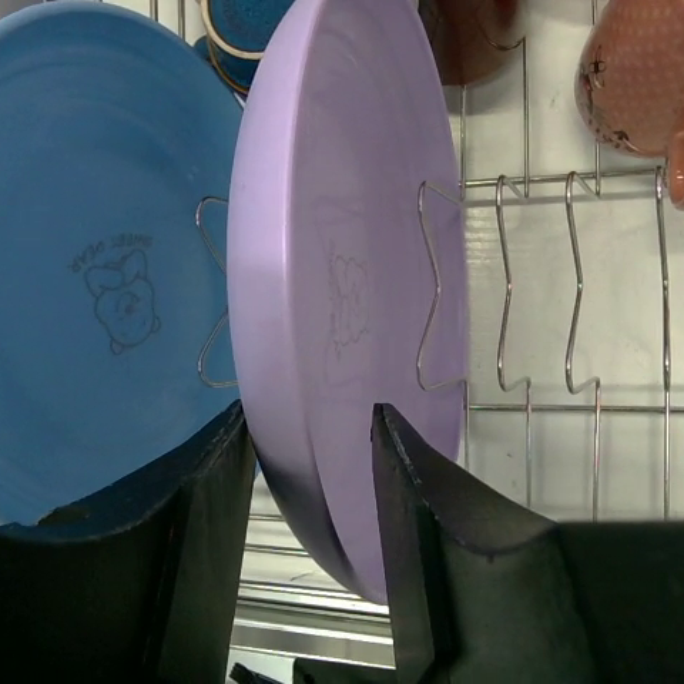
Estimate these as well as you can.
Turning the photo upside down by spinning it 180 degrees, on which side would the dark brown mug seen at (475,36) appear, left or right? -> left
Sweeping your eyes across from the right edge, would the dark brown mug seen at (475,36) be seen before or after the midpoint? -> before
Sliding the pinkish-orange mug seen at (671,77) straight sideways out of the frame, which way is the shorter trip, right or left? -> right
